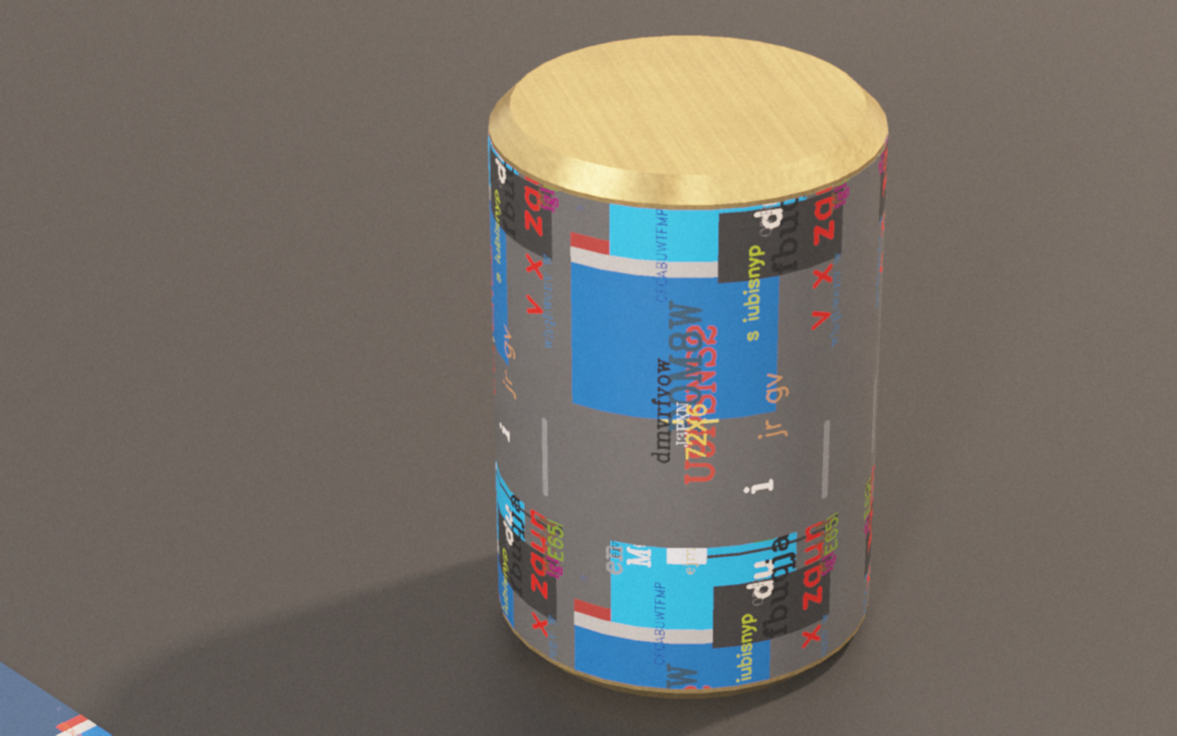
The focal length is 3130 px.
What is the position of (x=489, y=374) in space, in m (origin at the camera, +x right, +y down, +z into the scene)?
(-0.023, 0.002, 0.720)

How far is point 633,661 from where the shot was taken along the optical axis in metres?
0.59

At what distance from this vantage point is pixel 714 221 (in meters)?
0.55

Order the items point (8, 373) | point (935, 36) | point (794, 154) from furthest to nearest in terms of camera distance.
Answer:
point (935, 36) > point (8, 373) > point (794, 154)

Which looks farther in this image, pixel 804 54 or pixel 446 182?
pixel 446 182

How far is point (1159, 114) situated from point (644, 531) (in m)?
0.32

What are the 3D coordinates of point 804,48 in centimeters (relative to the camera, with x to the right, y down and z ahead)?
(6.2, -9.1, 89.7)

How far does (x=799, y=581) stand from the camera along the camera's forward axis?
0.59 m

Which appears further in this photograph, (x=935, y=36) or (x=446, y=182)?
(x=935, y=36)

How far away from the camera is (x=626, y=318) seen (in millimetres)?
561

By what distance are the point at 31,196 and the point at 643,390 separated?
0.29 metres

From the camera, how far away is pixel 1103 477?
677 mm

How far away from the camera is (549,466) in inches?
23.05

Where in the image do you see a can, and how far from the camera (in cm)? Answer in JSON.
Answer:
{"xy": [686, 361], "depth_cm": 56.3}

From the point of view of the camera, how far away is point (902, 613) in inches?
24.74

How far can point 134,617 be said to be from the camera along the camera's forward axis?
2.063 ft

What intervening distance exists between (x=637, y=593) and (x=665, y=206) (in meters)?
0.08

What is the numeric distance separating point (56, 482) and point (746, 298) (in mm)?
190
